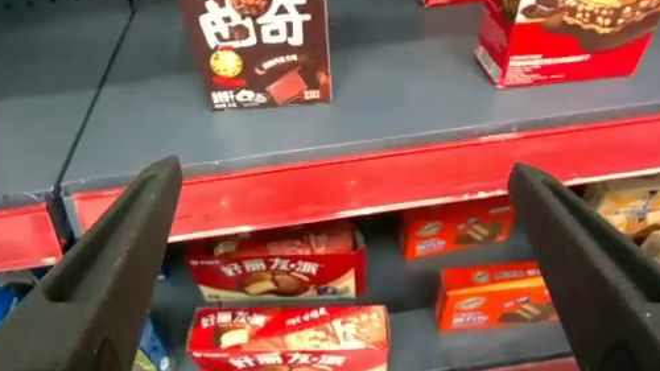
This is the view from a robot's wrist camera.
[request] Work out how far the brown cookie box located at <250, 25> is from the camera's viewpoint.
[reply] 27.5 centimeters.
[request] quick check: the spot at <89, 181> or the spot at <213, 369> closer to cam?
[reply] The spot at <89, 181>.
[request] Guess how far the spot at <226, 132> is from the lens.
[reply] 29.7 centimeters.
